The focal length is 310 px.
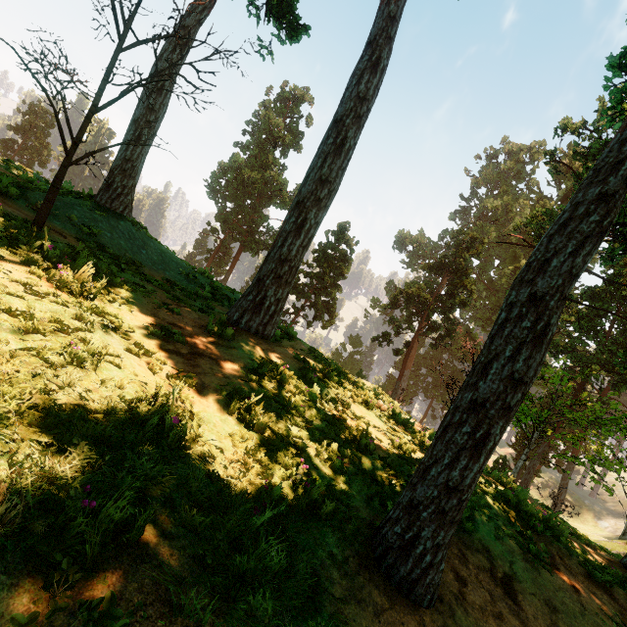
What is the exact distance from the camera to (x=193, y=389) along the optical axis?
4871 millimetres

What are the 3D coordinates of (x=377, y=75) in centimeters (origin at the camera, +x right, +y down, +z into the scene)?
(181, -671, 885)

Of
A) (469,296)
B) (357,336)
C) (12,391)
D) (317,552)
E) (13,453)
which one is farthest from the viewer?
(357,336)

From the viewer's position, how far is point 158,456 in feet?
9.62

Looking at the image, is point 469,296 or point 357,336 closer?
point 469,296

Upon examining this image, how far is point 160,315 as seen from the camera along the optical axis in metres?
6.84

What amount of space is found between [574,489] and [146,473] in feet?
323

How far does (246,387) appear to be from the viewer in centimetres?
594

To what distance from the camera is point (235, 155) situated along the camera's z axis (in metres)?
42.2

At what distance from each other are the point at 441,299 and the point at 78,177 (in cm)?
9217

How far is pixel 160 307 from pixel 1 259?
2937mm

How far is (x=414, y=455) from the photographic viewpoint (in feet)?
24.9

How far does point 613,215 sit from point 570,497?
90.8 m

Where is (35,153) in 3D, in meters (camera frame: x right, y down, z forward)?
(-43.60, -25.15, 49.22)

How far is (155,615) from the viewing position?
179 cm

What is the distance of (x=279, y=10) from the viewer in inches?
541

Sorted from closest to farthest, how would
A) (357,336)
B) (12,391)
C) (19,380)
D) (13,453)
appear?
(13,453)
(12,391)
(19,380)
(357,336)

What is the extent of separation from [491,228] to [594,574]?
51.5m

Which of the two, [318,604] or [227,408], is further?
[227,408]

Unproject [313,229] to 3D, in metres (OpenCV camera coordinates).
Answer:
(-0.01, -2.43, 9.09)

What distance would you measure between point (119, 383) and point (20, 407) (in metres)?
1.30

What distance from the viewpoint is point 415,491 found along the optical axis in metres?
3.79

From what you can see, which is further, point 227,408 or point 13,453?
point 227,408
